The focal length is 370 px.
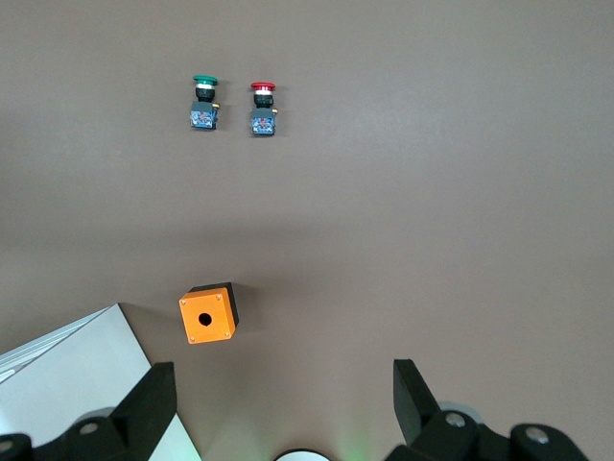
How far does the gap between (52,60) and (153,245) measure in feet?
1.110

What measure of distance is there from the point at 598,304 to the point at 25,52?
3.430ft

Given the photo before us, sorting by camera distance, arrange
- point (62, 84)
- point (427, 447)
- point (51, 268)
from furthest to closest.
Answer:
point (51, 268) → point (62, 84) → point (427, 447)

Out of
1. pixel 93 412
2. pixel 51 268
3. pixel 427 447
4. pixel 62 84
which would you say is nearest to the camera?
pixel 427 447

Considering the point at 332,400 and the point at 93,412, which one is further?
the point at 332,400

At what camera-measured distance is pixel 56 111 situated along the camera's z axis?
2.002 ft

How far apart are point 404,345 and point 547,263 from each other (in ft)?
0.920

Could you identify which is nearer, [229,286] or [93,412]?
[93,412]

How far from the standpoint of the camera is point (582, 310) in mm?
639

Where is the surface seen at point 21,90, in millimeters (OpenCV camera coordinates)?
(-473, -232, 606)

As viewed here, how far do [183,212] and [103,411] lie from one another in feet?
1.041

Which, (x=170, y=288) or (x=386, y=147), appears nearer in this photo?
(x=386, y=147)

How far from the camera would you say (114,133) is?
2.014 feet

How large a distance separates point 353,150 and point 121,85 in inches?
15.47

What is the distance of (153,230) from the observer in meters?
0.641

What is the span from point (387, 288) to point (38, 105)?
66.1 centimetres

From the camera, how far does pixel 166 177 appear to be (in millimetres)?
625

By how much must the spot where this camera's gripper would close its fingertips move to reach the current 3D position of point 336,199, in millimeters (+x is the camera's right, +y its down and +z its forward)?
(56, -114, 457)

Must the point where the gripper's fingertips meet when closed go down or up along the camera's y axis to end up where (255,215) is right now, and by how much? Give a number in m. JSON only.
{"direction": "up", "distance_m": 0.088}

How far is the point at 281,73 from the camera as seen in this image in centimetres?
58.9

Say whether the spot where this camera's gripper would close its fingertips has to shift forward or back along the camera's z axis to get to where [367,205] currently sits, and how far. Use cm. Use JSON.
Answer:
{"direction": "forward", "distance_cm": 45.7}

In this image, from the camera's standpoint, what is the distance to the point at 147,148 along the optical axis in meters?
0.617

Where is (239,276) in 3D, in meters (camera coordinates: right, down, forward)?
(-0.122, 0.077, 0.651)

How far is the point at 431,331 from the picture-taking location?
0.656 meters

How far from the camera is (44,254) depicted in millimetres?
653

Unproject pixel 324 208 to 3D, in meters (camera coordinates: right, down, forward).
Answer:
(0.026, -0.039, 0.625)

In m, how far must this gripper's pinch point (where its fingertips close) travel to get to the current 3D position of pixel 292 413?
0.602
